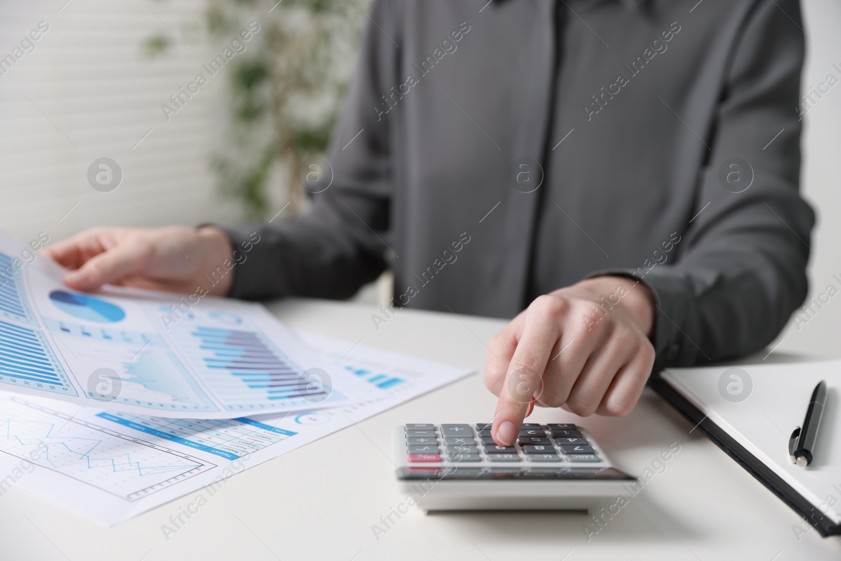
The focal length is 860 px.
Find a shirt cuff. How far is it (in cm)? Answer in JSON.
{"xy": [668, 317], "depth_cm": 53.3}
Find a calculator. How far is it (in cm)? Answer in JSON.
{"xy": [503, 468], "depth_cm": 38.5}
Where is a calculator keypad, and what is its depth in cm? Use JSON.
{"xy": [494, 454], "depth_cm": 39.7}
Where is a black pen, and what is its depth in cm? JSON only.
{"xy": [808, 428], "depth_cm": 42.2}
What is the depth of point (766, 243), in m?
0.650
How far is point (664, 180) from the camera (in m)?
0.769
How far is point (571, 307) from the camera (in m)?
0.456
